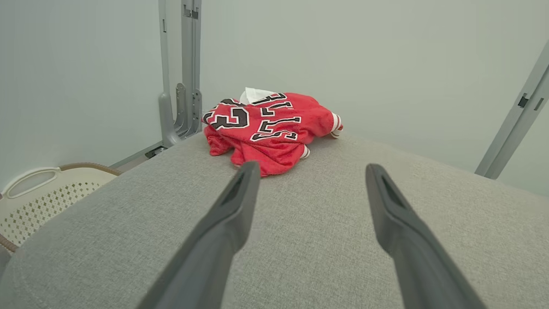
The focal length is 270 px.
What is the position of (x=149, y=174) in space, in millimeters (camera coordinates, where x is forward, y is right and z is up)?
(320, -142, -23)

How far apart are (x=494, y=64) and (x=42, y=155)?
3.362ft

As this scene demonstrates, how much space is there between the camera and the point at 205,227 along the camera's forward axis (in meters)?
0.08

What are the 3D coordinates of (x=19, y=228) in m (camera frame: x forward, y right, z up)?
(0.580, -0.531, -0.155)

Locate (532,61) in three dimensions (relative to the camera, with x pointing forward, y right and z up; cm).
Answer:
(53.3, 58.9, 21.5)

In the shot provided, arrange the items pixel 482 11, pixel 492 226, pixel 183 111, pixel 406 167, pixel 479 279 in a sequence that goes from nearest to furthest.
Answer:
pixel 479 279 < pixel 492 226 < pixel 406 167 < pixel 482 11 < pixel 183 111

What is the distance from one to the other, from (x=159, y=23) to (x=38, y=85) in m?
0.32

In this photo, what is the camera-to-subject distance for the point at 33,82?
0.53m

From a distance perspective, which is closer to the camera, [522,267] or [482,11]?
[522,267]

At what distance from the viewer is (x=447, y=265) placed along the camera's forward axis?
0.06 meters

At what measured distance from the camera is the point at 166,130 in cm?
88.8

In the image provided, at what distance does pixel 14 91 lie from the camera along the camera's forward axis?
51.1 centimetres

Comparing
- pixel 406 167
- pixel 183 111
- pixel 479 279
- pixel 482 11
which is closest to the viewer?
pixel 479 279

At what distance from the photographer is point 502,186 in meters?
0.40

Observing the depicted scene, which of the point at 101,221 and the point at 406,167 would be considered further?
the point at 406,167

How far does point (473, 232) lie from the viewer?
29.1cm

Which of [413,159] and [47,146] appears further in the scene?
[47,146]

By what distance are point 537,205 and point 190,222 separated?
19.79 inches

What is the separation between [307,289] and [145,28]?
2.421ft

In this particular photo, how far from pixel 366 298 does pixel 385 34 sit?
1.925 ft

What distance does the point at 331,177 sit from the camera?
352 mm

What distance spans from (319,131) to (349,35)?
0.36 metres

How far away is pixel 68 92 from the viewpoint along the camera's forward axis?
0.60 metres
